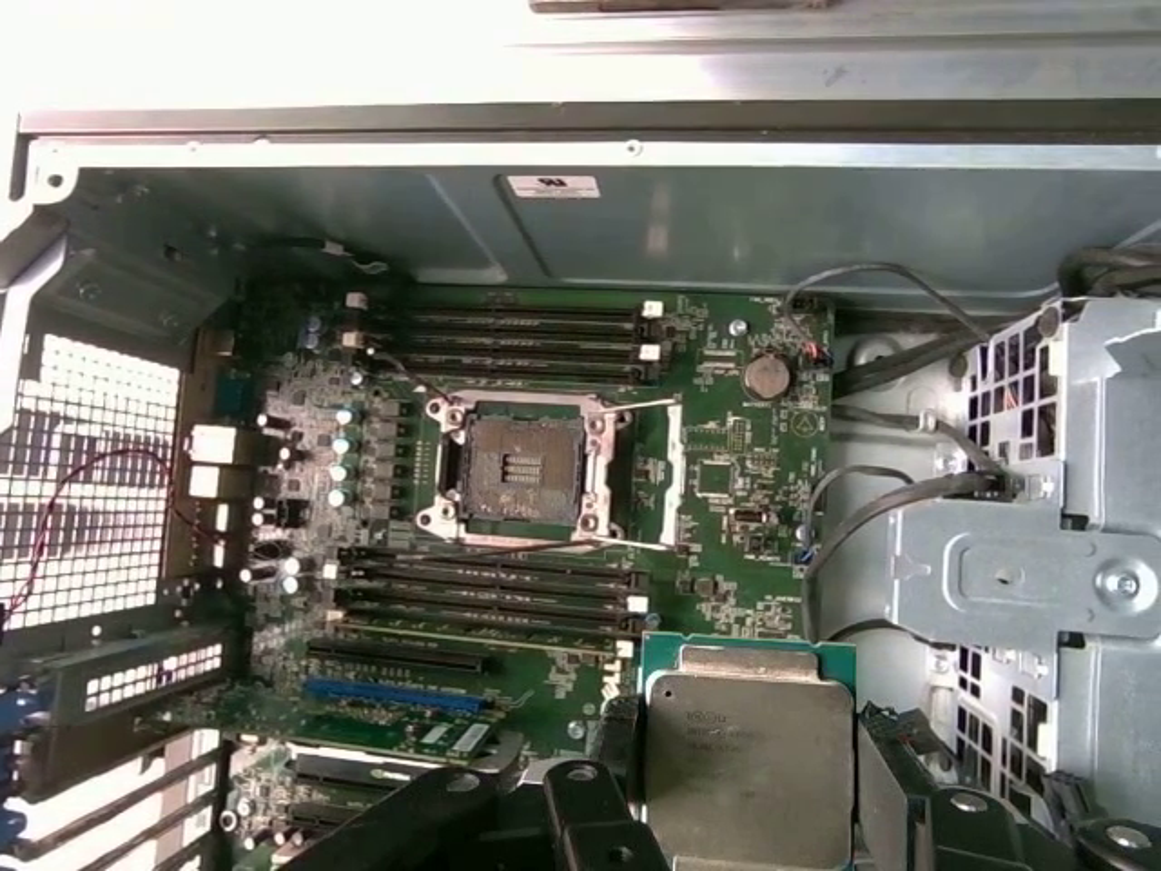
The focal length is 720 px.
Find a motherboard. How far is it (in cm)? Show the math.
Location: (514, 481)
Edge pixels: (227, 573), (798, 588)
Size in pixels = sqrt((798 - 227)^2 + (588 - 573)^2) = 571 px
Actual size: about 27.7 cm
Depth = focal length * actual size / size in pixels = 720 * 27.7 / 571 = 34.9 cm
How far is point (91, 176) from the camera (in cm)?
23.4
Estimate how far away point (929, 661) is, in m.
0.323
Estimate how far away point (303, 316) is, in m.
0.363
